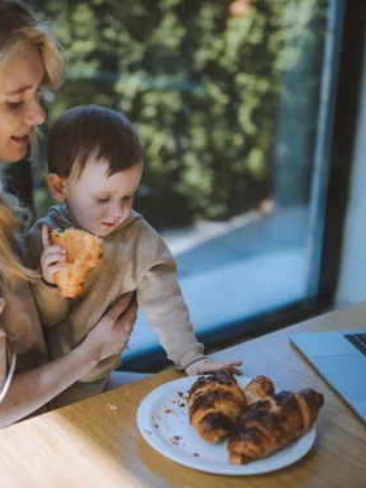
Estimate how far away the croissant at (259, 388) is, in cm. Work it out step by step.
Edges: (244, 394), (273, 382)
Physical size ≈ 6.2 cm
Size in pixels = √((273 − 244)² + (394 − 382)²) = 31 px
Focal length ≈ 560 px
Depth = focal length × physical size / size in pixels = 560 × 6.2 / 31 = 112.0 cm
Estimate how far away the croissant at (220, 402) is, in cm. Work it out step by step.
Edges: (217, 372), (217, 443)
Physical size ≈ 13.1 cm
Size in pixels = 443 − 372 = 71 px
Depth = focal length × physical size / size in pixels = 560 × 13.1 / 71 = 103.3 cm
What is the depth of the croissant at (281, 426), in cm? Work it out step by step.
Edges: (227, 445), (324, 399)
Physical size ≈ 18.8 cm
Size in pixels = √((324 − 227)² + (445 − 399)²) = 107 px
Depth = focal length × physical size / size in pixels = 560 × 18.8 / 107 = 98.4 cm
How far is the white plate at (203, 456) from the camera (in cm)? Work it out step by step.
Edges: (143, 397), (299, 460)
Physical size ≈ 30.7 cm
Size in pixels = √((299 − 143)² + (460 − 397)²) = 168 px
Depth = focal length × physical size / size in pixels = 560 × 30.7 / 168 = 102.3 cm
